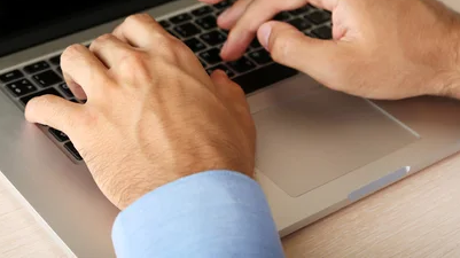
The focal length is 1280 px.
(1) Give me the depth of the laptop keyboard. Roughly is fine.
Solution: It's roughly 891 millimetres from the lens.
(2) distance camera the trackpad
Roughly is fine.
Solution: Estimated at 800 millimetres.
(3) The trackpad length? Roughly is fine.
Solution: It's 99 millimetres long.
